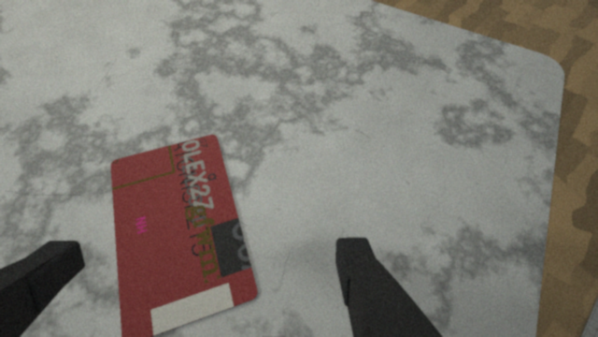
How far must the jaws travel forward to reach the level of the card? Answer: 37 mm
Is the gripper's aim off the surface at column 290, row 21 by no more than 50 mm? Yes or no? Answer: no
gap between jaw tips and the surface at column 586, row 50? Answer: 264 mm
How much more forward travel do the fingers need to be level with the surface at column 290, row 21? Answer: 147 mm
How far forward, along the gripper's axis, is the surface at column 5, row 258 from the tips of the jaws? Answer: 31 mm
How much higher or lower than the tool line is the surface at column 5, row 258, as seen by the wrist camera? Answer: down: 23 mm
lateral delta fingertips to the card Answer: left: 26 mm
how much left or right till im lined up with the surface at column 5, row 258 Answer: left: 98 mm
